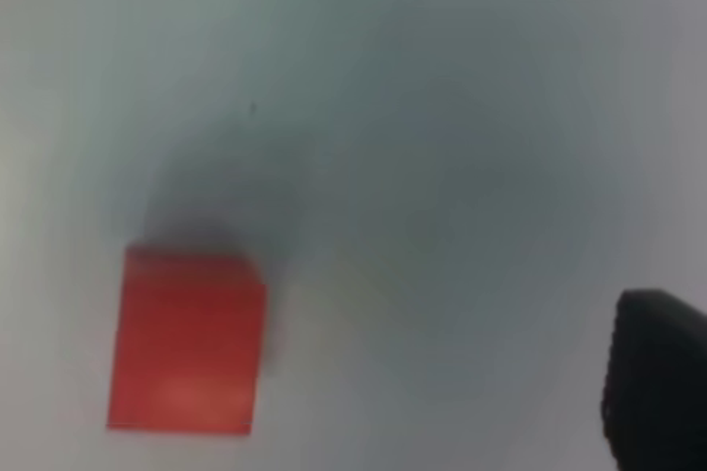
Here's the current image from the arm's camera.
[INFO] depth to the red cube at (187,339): 24.3cm
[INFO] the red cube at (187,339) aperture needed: 4.0cm
